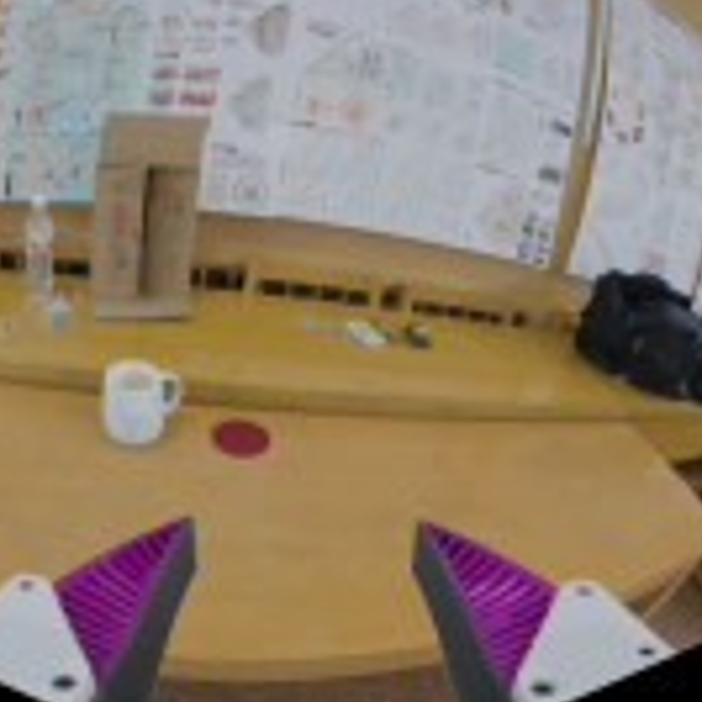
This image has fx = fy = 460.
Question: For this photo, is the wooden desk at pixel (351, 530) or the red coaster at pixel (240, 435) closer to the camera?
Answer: the wooden desk

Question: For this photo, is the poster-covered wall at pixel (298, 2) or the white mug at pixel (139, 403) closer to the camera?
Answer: the white mug

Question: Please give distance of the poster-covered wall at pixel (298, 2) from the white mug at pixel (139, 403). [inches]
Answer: 38.1 inches

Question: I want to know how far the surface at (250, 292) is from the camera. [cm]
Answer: 113.1 centimetres

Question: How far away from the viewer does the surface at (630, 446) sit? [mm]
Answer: 918 millimetres

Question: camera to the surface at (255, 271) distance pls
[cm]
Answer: 113.5 centimetres

